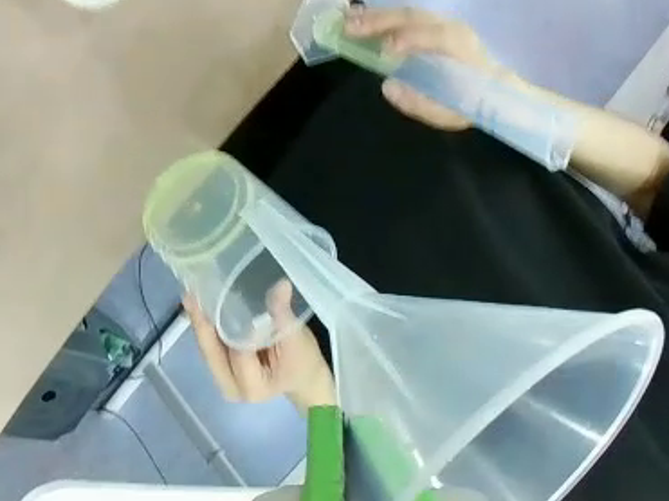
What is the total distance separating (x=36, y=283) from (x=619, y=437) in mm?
518

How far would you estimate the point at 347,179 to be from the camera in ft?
2.074

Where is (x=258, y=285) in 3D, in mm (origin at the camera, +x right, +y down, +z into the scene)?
(-48, 22, 415)

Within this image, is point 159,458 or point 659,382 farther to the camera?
point 159,458

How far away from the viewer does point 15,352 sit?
0.570m

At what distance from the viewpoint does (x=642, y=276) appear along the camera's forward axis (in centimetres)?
54.1

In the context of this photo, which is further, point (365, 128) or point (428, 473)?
point (365, 128)

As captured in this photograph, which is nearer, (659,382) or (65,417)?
(659,382)

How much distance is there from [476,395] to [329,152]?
0.548 m

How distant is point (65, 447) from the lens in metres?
2.132

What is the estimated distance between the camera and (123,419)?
89.30 inches

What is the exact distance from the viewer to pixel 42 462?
6.861 ft

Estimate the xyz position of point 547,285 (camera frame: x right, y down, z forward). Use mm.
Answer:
(183, 29, 543)

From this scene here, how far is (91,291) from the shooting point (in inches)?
23.46

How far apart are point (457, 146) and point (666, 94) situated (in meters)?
4.778

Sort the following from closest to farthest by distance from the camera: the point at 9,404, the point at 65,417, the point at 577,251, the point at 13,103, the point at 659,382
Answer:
the point at 13,103
the point at 659,382
the point at 577,251
the point at 9,404
the point at 65,417

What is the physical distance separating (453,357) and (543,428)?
50mm

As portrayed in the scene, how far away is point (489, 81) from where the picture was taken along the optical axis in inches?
18.86

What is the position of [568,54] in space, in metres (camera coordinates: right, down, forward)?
(1.206, -1.018, 3.132)

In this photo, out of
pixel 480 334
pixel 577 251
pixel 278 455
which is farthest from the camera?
pixel 278 455

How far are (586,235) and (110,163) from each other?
0.420 m

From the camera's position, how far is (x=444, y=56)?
19.06 inches

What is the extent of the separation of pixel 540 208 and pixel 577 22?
284.7 cm
